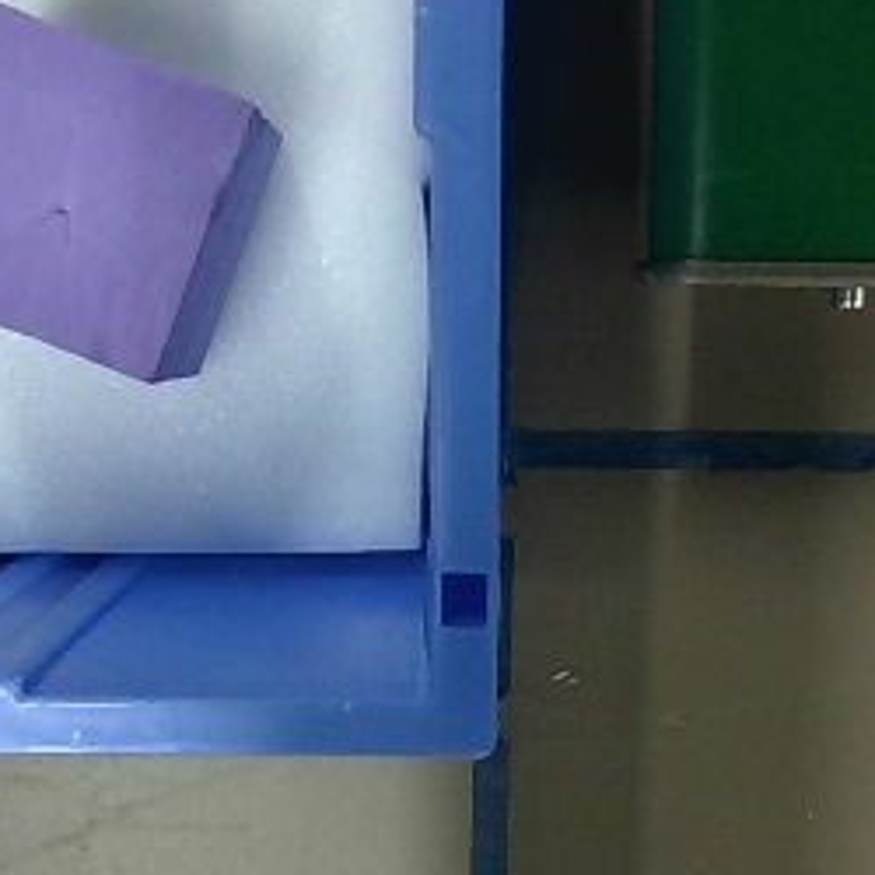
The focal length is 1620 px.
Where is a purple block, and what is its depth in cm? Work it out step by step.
Pixel: (85, 180)
Endpoints: (25, 334), (125, 54)
Apparent span = sqrt((125 - 25)^2 + (334 - 54)^2) = 297 px
Real span ≈ 5.8 cm
Depth = focal length * real span / apparent span = 1620 * 5.8 / 297 = 31.6 cm
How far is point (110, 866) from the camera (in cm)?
45.2
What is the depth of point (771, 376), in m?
0.421
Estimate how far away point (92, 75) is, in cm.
31.6
